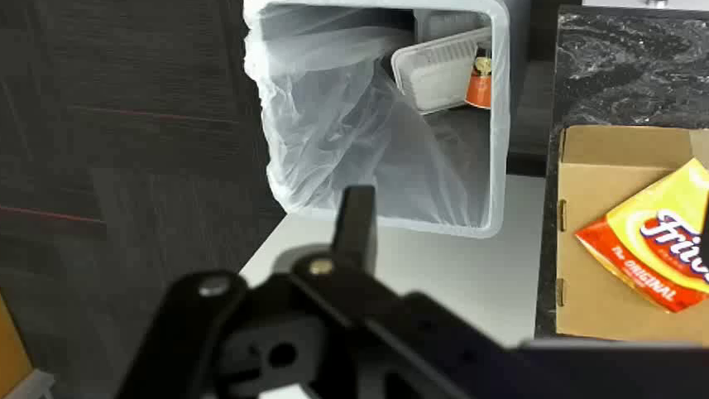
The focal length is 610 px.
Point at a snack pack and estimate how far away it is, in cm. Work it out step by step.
Position in the image: (643, 240)
Endpoints: (636, 194), (702, 300)
Size in pixels = √((702 − 636)² + (300 − 194)²) = 125 px
Physical size ≈ 11.4 cm
Depth = focal length × physical size / size in pixels = 610 × 11.4 / 125 = 55.6 cm
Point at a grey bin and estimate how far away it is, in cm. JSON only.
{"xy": [348, 134], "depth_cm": 106.6}
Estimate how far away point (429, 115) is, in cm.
128.1
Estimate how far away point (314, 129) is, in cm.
100.9
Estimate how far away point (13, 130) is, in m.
2.237
